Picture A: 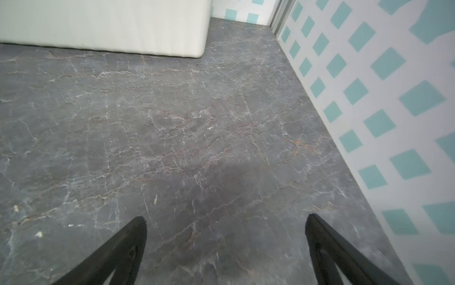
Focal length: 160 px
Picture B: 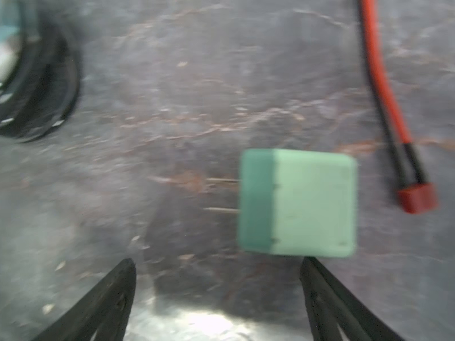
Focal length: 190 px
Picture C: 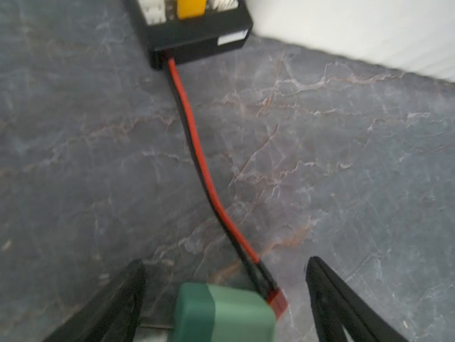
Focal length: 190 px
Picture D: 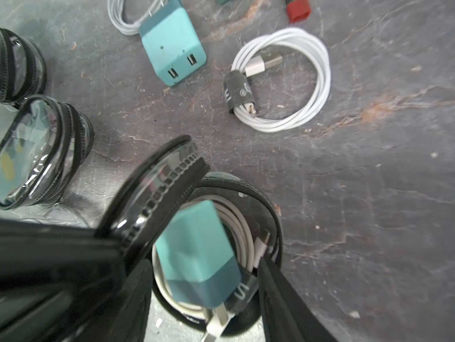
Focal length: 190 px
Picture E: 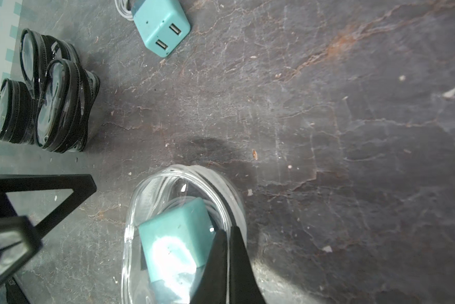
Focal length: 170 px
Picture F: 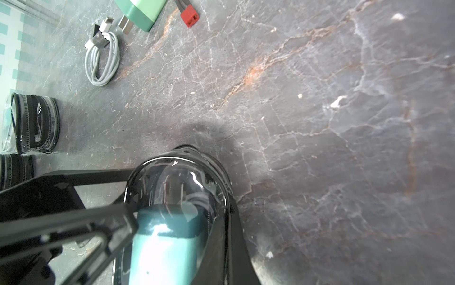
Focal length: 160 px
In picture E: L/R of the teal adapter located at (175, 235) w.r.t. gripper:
Left.
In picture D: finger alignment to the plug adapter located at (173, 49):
2.3 cm to the left, 9.6 cm up.
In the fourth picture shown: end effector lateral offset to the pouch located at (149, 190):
1.8 cm to the left.
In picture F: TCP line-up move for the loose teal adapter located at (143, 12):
8.3 cm to the left, 12.2 cm up.
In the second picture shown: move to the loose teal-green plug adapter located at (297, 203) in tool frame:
3.4 cm to the right, 3.8 cm up, 0.4 cm forward.
